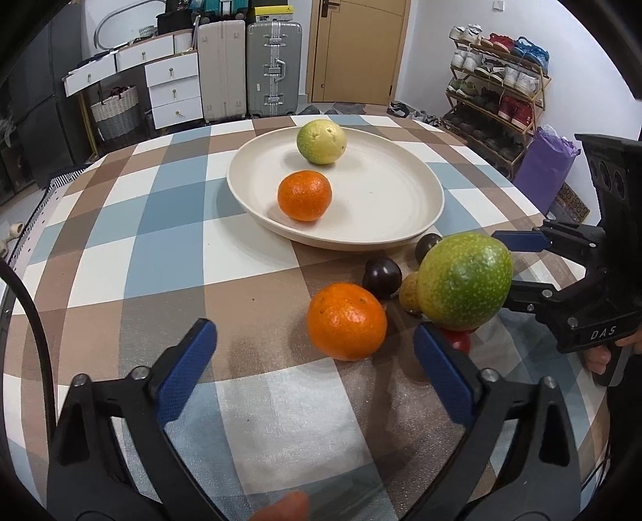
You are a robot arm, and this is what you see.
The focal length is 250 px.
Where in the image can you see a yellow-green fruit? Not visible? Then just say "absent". (321, 137)
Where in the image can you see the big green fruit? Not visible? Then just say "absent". (466, 281)
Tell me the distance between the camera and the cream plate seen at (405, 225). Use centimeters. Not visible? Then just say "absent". 21.2 cm.
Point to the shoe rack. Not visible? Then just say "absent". (498, 92)
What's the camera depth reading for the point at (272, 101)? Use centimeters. 153.6 cm.
